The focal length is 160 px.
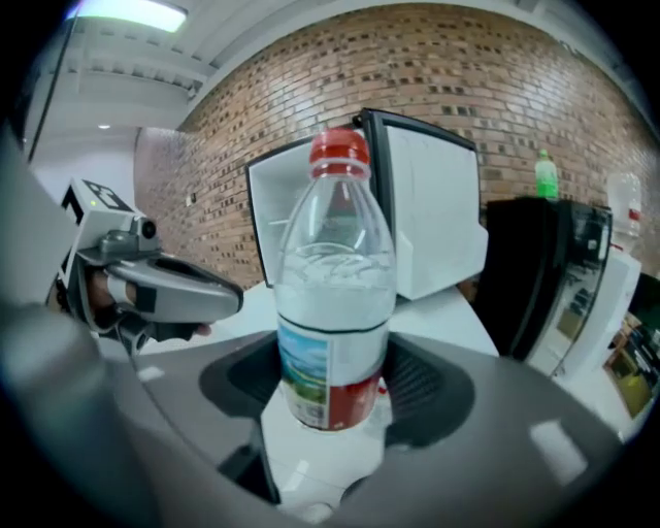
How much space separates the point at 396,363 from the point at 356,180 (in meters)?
0.091

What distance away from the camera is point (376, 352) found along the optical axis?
0.210 feet

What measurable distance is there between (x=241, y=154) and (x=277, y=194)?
705 millimetres

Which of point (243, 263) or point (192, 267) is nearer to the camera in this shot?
point (192, 267)

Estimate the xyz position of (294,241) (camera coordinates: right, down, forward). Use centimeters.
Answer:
(-1.6, -0.7, 6.1)

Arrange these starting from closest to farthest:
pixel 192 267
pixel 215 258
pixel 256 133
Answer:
pixel 192 267 → pixel 256 133 → pixel 215 258

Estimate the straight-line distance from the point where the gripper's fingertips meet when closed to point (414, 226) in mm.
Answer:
320

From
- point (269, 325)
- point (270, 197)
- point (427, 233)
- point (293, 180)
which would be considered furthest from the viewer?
point (293, 180)

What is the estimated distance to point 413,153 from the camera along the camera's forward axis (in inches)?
11.33

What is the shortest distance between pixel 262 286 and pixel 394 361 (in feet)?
2.204

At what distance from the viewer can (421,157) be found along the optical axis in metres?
0.296

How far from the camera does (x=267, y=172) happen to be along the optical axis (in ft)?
1.603

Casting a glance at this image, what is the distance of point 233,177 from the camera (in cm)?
95.4

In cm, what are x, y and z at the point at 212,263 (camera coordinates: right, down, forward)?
(-124.3, 5.7, 137.4)

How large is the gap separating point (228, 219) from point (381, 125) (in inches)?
49.57

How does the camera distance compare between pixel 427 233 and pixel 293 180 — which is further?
pixel 293 180

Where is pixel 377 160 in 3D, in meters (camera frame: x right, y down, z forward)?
(0.088, -0.191, 0.269)

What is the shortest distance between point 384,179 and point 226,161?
127.3 cm

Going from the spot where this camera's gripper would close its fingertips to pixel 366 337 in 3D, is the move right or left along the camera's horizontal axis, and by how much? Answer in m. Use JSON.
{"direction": "right", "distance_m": 0.020}

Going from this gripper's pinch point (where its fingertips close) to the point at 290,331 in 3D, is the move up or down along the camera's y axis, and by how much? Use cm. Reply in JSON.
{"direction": "up", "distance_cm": 2.3}

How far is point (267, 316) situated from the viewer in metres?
0.436

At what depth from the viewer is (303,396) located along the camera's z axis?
6.2 centimetres

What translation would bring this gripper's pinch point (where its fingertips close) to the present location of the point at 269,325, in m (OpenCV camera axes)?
(-0.169, 0.134, 0.288)

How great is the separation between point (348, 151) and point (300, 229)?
0.043 meters

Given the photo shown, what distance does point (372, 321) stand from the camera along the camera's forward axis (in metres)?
0.058

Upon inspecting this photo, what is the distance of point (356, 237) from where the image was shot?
0.057 meters
